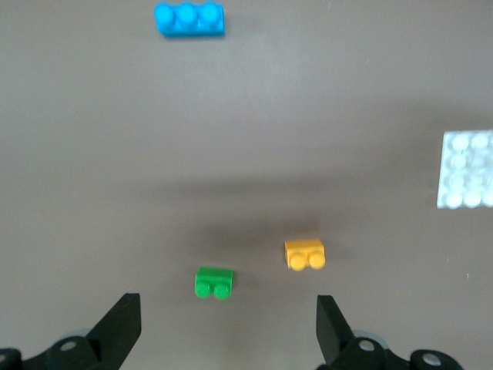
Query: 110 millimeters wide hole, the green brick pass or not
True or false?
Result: true
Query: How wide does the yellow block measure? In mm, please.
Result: Best guess: 62 millimeters.
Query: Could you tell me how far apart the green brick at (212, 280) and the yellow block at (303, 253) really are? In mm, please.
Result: 160 millimeters
